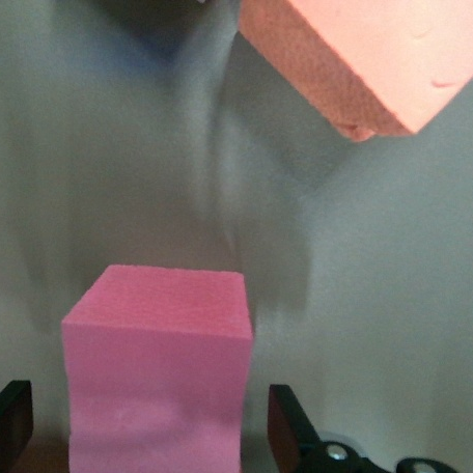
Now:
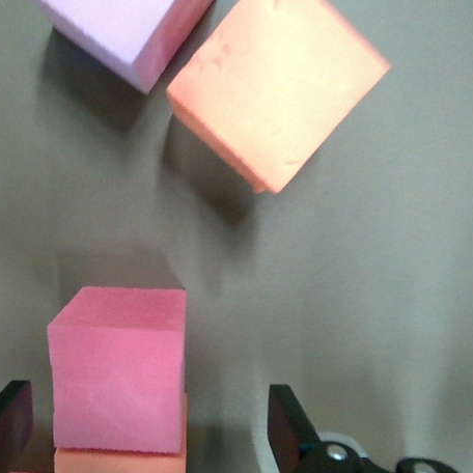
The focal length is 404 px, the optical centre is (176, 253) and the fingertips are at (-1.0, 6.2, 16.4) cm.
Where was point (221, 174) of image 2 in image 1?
[300, 117]
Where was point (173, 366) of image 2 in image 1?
[234, 381]
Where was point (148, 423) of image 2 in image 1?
[196, 454]
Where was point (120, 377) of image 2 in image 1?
[160, 392]
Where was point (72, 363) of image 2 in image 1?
[95, 372]
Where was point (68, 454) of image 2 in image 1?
out of view
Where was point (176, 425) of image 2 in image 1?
[235, 459]
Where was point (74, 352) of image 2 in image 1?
[98, 358]
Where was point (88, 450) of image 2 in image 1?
out of view
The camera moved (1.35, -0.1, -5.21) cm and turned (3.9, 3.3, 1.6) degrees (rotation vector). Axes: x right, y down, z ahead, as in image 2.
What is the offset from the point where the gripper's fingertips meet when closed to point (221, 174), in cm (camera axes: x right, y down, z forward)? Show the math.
Match in image 1: (300, 117)
Lens distortion: small
With the camera's turn undone = (300, 117) rotated by (-3.9, -3.3, -1.6) degrees = (269, 146)
Parallax in x = 269 − 221 = 48 px
Pixels from centre = 269 − 176 = 93 px
Depth = (focal length × move right − pixels from centre × move ahead) / parallax = (404 × 1.35 − 93 × (-5.21)) / 48 = (545.4 − (-484.53)) / 48 = 1029.93 / 48 = 21.5 cm
Right of the camera = (x − centre x) × depth / focal length = (221 − 176) × 21.5 / 404 = 2.4 cm
Down from the camera = (y − centre y) × depth / focal length = (174 − 253) × 21.5 / 404 = -4.2 cm
From the fingertips = (right, down, depth) − fingertips = (2.4, -4.2, 21.5) − (-1.0, 6.2, 16.4) = (3.4, -10.4, 5.1) cm
Between the fingers? no
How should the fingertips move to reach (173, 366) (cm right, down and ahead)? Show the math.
Match in image 1: (234, 381)
Lens distortion: small
With the camera's turn undone = (234, 381) rotated by (-3.9, -3.3, -1.6) degrees = (216, 410)
Parallax in y = 410 − 366 = 44 px
Pixels from centre = 410 − 253 = 157 px
Depth = (focal length × move down − pixels from centre × move ahead) / parallax = (404 × (-0.1) − 157 × (-5.21)) / 44 = (-40.4 − (-817.97)) / 44 = 777.57 / 44 = 17.7 cm
Right of the camera = (x − centre x) × depth / focal length = (173 − 176) × 17.7 / 404 = -0.1 cm
Down from the camera = (y − centre y) × depth / focal length = (366 − 253) × 17.7 / 404 = 5.0 cm
From the fingertips = (right, down, depth) − fingertips = (-0.1, 5.0, 17.7) − (-1.0, 6.2, 16.4) = (0.9, -1.2, 1.3) cm
Between the fingers? maybe
